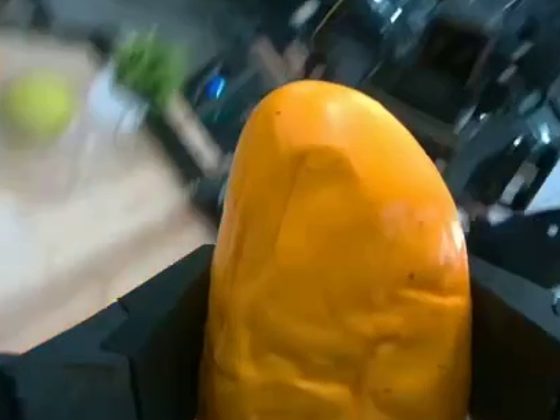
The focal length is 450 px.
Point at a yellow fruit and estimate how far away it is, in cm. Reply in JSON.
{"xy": [339, 320], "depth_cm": 7.2}
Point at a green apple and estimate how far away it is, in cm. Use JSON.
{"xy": [37, 106], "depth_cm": 48.3}
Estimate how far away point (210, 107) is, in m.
2.081
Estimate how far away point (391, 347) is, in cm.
7.2
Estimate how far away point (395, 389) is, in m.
0.072
